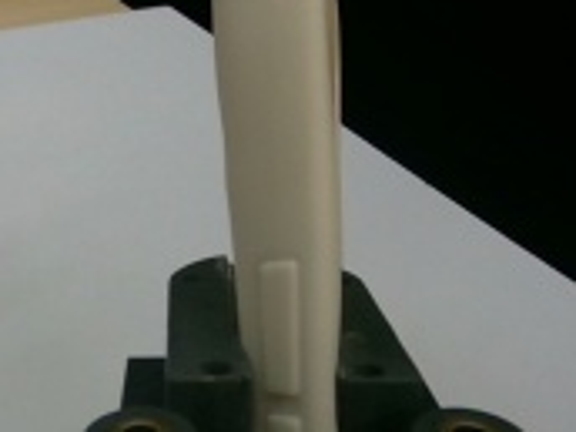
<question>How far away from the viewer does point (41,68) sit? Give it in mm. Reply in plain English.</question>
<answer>Estimated at 433 mm.</answer>
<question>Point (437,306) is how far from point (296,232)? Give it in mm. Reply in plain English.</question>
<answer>roughly 335 mm</answer>
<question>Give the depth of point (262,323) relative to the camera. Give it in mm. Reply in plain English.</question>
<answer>It's roughly 84 mm from the lens.</answer>
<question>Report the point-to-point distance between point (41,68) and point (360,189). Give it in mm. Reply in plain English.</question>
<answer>Around 211 mm.</answer>
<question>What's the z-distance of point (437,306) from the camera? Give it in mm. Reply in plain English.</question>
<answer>Maybe 405 mm.</answer>
